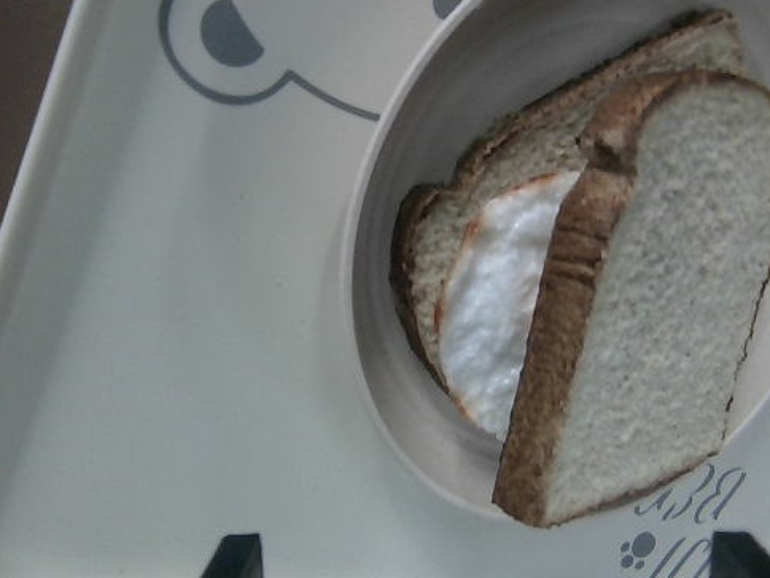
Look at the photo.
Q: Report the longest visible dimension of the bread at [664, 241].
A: 0.131 m
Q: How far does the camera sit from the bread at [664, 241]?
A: 0.207 m
